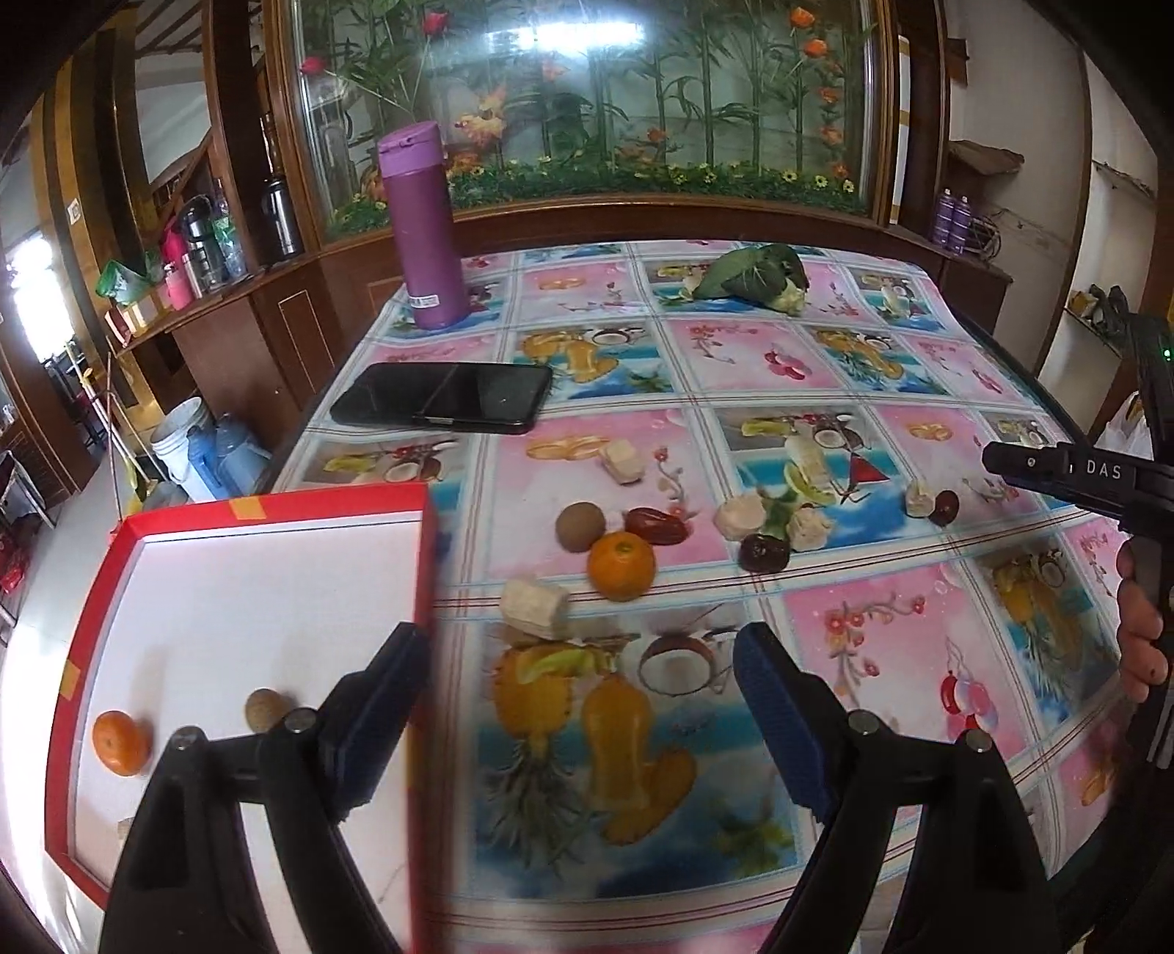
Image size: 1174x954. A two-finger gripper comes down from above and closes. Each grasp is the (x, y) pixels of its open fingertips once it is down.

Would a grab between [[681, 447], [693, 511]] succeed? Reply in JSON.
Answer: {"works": false, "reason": "misses"}

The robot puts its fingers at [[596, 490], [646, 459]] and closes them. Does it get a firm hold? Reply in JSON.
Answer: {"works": true}

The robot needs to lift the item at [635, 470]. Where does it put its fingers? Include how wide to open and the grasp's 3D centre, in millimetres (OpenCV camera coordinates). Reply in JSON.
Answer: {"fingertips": [[594, 487], [643, 459]], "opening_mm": 36, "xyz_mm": [22, -19, 257]}

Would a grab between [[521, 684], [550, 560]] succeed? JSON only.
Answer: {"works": true}

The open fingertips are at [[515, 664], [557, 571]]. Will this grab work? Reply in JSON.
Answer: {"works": true}

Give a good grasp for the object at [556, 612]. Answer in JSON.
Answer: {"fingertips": [[523, 660], [548, 578]]}

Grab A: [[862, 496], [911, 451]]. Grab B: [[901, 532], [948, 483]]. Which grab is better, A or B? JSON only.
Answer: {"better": "B", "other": "misses"}

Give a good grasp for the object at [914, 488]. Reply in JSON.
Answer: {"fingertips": [[888, 502], [967, 514]]}

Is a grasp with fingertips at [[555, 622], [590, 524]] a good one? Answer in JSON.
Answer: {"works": false, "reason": "slips"}

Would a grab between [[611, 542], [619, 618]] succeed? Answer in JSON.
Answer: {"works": true}

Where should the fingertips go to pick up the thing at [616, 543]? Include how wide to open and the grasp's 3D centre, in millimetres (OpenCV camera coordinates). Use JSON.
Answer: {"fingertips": [[554, 575], [685, 569]], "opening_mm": 62, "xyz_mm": [19, 31, 211]}

